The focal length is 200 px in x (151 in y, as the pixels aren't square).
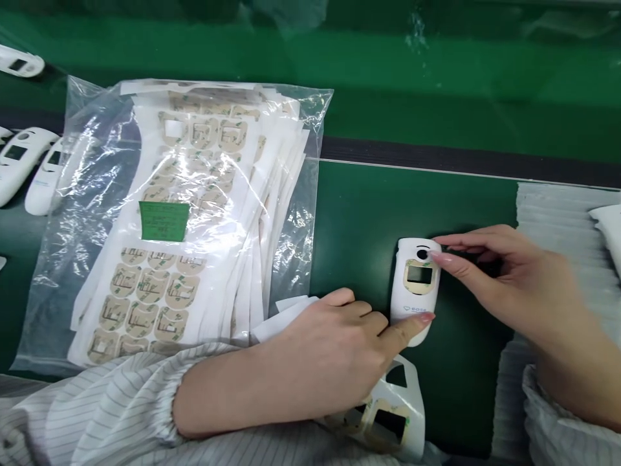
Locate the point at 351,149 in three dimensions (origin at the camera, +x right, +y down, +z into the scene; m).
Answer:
(0.046, -0.124, 0.219)

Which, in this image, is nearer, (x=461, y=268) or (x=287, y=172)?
(x=461, y=268)

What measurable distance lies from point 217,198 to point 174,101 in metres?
0.137

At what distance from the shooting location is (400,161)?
8.38 inches

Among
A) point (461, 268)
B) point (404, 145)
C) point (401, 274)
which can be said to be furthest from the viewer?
point (404, 145)

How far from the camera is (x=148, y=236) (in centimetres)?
21.0

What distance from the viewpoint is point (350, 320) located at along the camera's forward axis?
14.7 cm

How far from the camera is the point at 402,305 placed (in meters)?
0.187

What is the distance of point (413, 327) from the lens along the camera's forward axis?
0.167 metres

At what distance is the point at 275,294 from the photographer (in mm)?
217

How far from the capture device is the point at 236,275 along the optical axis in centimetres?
20.3

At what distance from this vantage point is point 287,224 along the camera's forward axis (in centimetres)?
22.4

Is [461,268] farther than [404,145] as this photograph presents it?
No

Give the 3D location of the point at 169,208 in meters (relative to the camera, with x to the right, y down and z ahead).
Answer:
(-0.138, -0.032, 0.204)

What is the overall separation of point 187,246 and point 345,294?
162 mm

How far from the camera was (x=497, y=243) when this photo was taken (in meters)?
0.156

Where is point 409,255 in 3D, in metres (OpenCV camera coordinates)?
(0.097, 0.029, 0.193)

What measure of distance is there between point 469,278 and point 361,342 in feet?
0.354

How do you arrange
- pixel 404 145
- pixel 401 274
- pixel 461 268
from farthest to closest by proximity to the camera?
pixel 404 145
pixel 401 274
pixel 461 268

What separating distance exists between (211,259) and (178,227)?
5.2 cm

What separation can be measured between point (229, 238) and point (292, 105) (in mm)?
194

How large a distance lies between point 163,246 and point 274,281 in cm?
11.8

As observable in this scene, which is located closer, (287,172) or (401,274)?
(401,274)
